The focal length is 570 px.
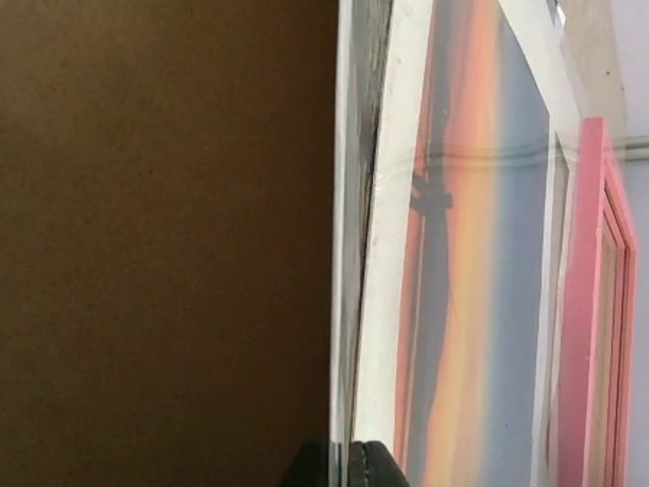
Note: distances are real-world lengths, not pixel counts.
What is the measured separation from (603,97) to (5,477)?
600 millimetres

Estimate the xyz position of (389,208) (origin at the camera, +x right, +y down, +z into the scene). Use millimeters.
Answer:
(18, -9, 157)

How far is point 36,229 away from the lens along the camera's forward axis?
0.240 feet

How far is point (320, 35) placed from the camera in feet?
0.423

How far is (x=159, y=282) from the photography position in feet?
0.294

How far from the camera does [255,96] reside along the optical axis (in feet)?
0.361

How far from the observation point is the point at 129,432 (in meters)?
0.084

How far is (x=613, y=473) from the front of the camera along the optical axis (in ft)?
1.894

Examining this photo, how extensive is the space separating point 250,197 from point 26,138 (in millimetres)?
43

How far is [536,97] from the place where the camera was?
12.04 inches

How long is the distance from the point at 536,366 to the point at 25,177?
301 mm

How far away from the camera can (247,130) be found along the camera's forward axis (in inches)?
4.26

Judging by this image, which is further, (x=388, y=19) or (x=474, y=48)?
(x=474, y=48)

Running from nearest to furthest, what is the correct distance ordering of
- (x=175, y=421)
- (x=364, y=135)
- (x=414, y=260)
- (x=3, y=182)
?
(x=3, y=182) → (x=175, y=421) → (x=364, y=135) → (x=414, y=260)

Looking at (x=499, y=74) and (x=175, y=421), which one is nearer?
(x=175, y=421)

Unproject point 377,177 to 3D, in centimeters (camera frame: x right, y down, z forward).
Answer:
(1.4, -1.8, 15.1)

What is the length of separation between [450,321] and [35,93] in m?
0.156

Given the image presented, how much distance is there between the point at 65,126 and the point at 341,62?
75mm

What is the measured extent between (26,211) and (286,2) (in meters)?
0.072

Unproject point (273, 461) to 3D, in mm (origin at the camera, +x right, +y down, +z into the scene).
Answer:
(-10, 44, 112)

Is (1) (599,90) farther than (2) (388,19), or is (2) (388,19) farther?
(1) (599,90)

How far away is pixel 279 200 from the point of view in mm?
116

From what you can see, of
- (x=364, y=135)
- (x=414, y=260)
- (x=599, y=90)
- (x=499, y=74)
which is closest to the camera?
(x=364, y=135)
